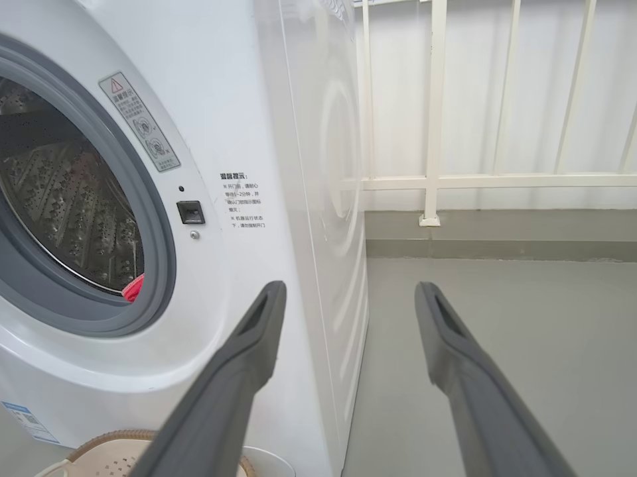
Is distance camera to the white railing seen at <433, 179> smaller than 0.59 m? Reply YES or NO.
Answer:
NO
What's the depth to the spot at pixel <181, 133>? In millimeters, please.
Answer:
268 mm
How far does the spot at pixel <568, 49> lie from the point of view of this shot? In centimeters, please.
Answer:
104 cm
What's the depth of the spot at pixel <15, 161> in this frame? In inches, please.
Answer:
23 in
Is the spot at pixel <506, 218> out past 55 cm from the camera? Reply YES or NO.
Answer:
YES
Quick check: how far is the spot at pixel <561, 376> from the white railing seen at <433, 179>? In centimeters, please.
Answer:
75 cm
